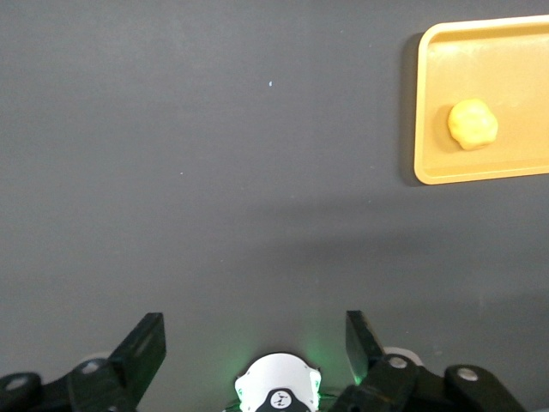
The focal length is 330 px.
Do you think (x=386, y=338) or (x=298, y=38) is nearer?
(x=298, y=38)

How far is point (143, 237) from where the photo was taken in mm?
618

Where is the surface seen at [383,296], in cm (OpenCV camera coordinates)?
(22.1, 18.1, 69.1)

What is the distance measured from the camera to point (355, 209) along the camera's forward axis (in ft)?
2.08

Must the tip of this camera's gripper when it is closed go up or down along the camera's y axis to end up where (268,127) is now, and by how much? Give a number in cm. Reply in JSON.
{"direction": "up", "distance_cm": 20.5}

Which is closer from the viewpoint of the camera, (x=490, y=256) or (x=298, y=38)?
(x=298, y=38)

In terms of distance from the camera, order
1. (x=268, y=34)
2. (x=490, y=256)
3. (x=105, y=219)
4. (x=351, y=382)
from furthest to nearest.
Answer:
1. (x=351, y=382)
2. (x=490, y=256)
3. (x=105, y=219)
4. (x=268, y=34)

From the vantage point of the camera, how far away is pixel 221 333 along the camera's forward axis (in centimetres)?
68.9

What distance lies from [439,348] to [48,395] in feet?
2.66

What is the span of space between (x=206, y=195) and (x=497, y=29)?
1.854ft

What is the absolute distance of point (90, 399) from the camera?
86 mm

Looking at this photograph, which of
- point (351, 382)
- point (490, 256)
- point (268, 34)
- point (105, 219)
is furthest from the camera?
point (351, 382)

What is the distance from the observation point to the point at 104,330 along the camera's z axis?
66.8 cm

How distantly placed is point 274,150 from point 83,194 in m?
0.35

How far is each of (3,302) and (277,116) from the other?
2.065 ft

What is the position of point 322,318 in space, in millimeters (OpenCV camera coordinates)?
(96, 229, 696)

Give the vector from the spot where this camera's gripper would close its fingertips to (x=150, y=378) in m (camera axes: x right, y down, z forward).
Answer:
(-0.041, 0.006, -0.032)

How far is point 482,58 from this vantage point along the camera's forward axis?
0.57 meters

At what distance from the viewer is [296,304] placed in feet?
2.23

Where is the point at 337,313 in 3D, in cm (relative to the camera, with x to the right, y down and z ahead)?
(12.6, 21.8, 69.5)

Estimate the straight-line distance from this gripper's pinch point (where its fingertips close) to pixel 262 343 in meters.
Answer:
0.58

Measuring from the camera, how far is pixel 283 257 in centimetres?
65.0

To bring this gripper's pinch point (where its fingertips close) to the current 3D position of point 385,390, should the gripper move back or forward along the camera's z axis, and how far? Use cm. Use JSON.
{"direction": "back", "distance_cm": 7.4}

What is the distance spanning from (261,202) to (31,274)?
0.46 m

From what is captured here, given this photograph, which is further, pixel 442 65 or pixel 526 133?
pixel 526 133

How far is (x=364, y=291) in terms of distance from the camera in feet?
2.25

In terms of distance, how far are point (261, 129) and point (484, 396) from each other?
532 mm
